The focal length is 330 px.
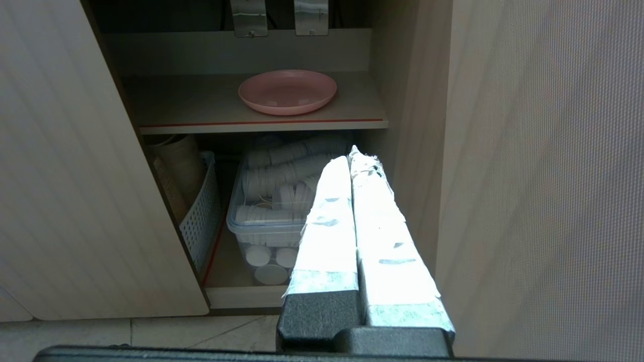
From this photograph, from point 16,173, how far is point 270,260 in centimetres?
48.2

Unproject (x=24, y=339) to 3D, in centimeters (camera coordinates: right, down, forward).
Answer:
(-73.5, 38.1, 78.4)

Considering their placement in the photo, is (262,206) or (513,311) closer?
(513,311)

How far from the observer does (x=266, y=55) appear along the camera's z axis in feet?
2.55

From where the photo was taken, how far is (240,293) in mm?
776

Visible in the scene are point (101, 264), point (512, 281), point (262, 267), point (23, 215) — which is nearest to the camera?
point (512, 281)

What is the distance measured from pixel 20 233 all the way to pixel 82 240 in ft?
0.33

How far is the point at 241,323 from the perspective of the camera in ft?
2.67

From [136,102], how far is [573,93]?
0.75m

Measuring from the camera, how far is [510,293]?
0.922 ft

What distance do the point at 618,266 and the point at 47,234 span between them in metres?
0.79

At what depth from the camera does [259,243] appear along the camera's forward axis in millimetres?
713

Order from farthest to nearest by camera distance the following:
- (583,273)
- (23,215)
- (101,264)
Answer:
(101,264), (23,215), (583,273)

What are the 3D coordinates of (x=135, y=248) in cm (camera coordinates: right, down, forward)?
(-36.3, 12.4, 61.6)

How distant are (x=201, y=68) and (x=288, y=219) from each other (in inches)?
17.09

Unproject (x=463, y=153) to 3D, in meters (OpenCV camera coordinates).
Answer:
(0.144, -0.031, 0.332)

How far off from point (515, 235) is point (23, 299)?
96.2 centimetres

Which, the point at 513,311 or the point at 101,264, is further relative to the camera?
the point at 101,264

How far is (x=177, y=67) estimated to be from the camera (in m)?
0.79

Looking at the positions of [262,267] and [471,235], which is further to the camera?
[262,267]

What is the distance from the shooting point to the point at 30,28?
368mm

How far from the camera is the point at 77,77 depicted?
0.41 m

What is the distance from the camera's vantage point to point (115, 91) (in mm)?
420
